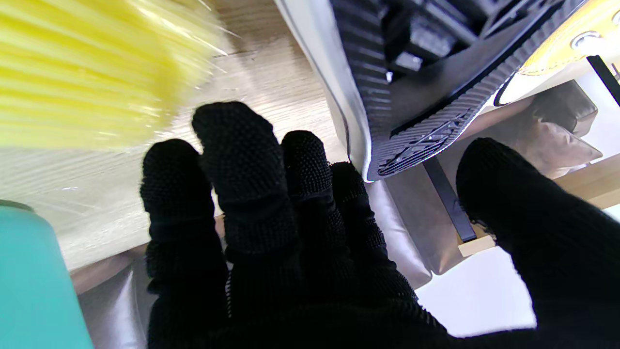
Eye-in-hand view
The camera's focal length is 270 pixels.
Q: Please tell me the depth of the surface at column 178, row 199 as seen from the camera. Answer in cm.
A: 8
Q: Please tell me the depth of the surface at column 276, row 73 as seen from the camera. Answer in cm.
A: 13
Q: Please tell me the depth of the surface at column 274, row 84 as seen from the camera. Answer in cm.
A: 14
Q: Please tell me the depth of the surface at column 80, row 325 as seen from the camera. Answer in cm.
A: 15
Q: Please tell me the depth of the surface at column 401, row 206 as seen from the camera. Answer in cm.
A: 45
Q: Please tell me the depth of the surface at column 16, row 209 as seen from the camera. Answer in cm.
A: 14
